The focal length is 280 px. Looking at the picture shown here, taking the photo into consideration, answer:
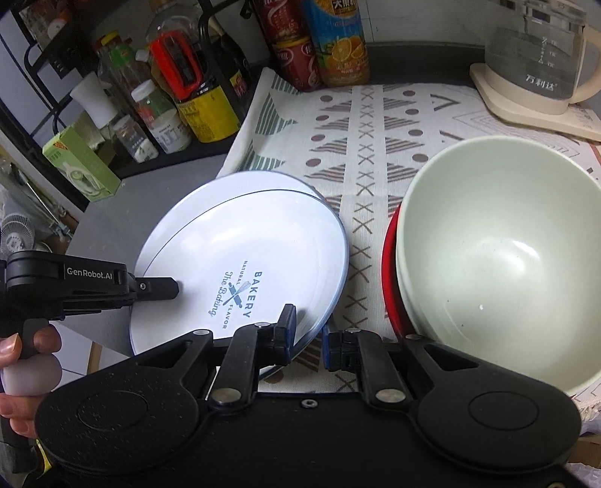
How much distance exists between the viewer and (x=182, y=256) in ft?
0.734

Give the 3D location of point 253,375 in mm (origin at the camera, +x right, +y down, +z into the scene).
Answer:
(-15, 33, 67)

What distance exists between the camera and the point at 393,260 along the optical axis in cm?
14.4

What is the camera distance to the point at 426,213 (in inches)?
5.93

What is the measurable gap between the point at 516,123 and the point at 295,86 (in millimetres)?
345

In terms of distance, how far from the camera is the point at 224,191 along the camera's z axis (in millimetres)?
233

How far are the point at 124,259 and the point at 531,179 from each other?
456 mm

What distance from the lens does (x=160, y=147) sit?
1.418 ft

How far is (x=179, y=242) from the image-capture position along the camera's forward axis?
8.99 inches

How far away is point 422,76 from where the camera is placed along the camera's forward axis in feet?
1.156

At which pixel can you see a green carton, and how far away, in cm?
[82, 164], 35.2 cm

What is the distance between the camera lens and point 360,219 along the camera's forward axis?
0.257 m

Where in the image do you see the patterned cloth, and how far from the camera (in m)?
(360,157), 0.299 m

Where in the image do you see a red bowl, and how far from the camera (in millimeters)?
[389, 262], 144 millimeters

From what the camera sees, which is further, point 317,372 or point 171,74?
point 171,74

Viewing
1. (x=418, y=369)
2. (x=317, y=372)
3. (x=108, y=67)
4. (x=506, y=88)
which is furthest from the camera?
(x=108, y=67)

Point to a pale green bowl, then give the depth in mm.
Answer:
(488, 262), 172 mm

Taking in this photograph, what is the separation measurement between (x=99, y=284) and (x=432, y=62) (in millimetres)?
518

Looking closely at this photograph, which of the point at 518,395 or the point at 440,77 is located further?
the point at 440,77

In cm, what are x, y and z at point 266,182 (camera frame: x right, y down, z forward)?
(-3.4, -5.3, 22.1)

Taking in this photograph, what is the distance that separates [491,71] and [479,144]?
262mm
